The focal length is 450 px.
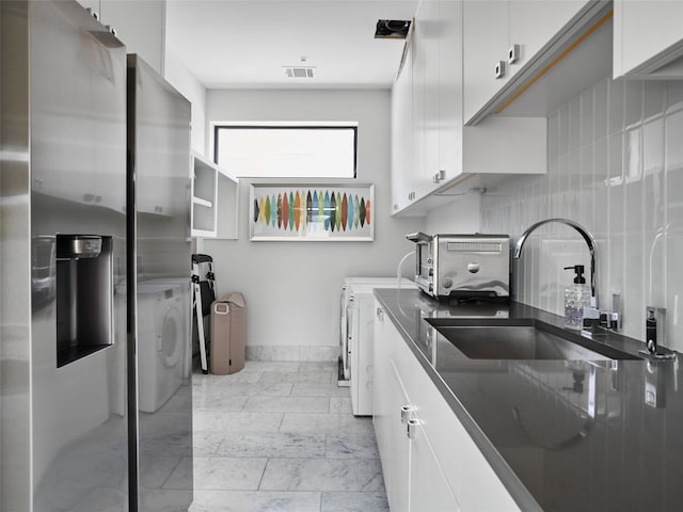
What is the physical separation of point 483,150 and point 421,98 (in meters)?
1.07

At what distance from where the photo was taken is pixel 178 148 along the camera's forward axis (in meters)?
1.67

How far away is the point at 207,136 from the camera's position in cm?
448

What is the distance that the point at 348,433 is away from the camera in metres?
2.79

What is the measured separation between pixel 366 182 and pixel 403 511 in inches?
135

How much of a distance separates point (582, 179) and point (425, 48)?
137cm

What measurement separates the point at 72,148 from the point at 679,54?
1.21m

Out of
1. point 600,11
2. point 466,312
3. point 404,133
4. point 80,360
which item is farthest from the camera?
point 404,133

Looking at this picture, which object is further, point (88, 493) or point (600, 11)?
point (88, 493)

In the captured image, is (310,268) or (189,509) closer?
(189,509)

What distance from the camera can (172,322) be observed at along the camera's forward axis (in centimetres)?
164

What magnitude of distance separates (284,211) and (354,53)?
161 cm

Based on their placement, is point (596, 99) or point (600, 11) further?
point (596, 99)

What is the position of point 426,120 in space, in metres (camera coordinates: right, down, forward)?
(0.47, -0.75, 2.49)

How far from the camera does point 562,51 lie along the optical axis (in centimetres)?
110

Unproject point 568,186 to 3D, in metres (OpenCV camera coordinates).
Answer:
(0.83, -0.26, 1.65)

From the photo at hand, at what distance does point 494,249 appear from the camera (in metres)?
2.07

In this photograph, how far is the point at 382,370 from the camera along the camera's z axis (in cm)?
224

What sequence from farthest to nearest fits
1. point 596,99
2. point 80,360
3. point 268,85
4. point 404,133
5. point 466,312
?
point 268,85, point 404,133, point 466,312, point 596,99, point 80,360

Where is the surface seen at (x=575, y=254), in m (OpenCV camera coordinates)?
(0.83, -0.01, 1.60)

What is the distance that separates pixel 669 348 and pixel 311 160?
152 inches

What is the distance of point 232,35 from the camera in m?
3.36

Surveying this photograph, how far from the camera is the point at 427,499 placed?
1.08 metres
